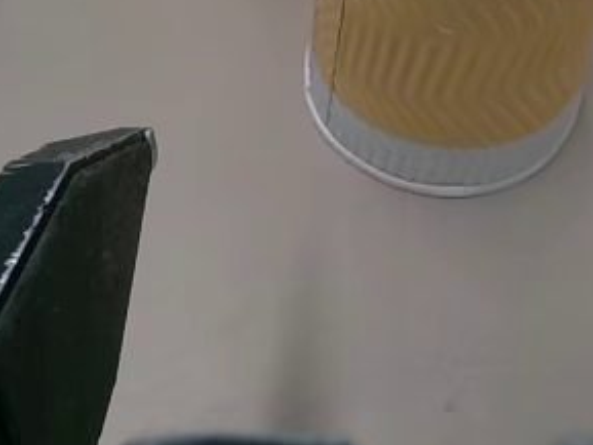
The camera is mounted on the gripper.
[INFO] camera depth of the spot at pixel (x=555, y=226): 0.192 meters
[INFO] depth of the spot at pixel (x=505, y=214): 0.194 meters
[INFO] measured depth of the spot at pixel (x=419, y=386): 0.178 meters
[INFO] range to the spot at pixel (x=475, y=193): 0.195 meters
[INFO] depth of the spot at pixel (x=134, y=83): 0.213 meters
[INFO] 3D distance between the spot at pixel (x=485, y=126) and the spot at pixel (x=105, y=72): 0.103 meters
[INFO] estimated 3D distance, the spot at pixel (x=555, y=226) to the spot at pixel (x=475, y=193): 0.020 meters
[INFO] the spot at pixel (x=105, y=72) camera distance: 0.215 meters
